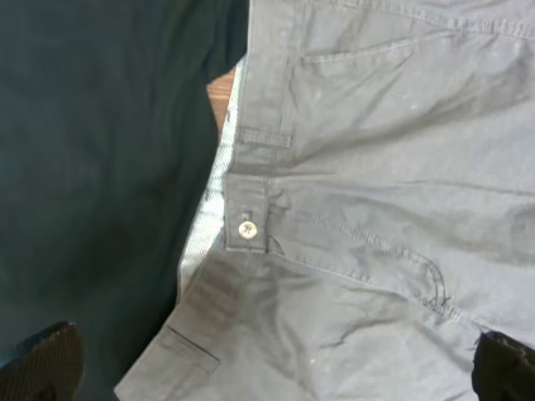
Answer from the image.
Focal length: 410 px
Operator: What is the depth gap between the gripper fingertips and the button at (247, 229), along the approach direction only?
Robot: 9.9in
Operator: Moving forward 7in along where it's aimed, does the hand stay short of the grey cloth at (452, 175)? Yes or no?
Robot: yes
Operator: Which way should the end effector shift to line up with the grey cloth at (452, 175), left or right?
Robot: right
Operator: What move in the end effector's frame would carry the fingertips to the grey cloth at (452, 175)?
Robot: right: 6.2in, down: 2.8in, forward: 10.9in
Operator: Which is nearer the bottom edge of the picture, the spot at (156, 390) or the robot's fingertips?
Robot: the spot at (156, 390)
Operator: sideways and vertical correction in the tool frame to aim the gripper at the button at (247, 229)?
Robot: left: 1.2in, down: 4.5in
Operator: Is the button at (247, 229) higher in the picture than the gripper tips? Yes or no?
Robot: yes
